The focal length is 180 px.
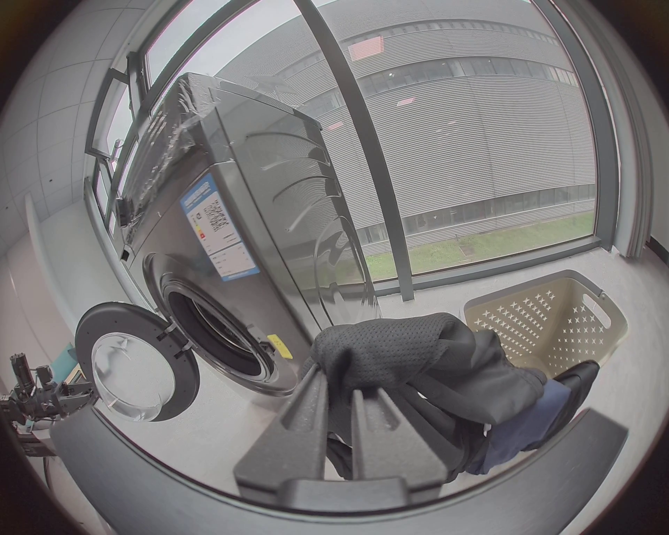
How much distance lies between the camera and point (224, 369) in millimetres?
484

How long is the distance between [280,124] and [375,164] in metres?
0.497

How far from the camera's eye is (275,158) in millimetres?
217

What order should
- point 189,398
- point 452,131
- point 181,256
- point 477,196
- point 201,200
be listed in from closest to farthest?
point 201,200 < point 181,256 < point 189,398 < point 452,131 < point 477,196

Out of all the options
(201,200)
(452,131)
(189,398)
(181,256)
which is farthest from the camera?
(452,131)

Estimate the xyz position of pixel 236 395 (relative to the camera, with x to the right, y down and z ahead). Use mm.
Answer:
(-479, 629, 700)

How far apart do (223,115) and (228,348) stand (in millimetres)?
584

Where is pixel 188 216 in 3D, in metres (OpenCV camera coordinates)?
(-0.165, -0.057, 0.166)

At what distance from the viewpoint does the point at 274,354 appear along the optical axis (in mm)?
284

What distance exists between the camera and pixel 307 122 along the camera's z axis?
0.343m

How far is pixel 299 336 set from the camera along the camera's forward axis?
0.722 feet

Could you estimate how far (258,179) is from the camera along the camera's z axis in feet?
0.598

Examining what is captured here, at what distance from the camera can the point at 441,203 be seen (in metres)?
0.780

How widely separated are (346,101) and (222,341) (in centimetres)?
94.6

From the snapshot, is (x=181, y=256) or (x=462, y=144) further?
(x=462, y=144)

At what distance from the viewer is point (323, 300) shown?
27.0 centimetres

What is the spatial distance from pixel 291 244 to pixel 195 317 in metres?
0.465

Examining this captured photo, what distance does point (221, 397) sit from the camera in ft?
2.302

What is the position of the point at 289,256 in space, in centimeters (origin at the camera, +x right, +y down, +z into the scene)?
(-5.5, -1.2, 21.3)

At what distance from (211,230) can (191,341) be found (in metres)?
0.500

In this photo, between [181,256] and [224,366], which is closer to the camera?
[181,256]

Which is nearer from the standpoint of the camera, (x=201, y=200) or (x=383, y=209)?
(x=201, y=200)

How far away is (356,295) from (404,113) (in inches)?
31.92
